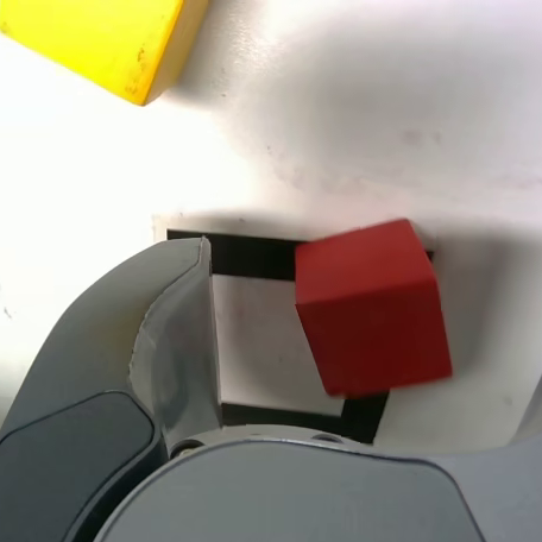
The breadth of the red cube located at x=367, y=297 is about 3.9 cm.
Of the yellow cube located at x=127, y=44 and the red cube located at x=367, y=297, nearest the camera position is the yellow cube.
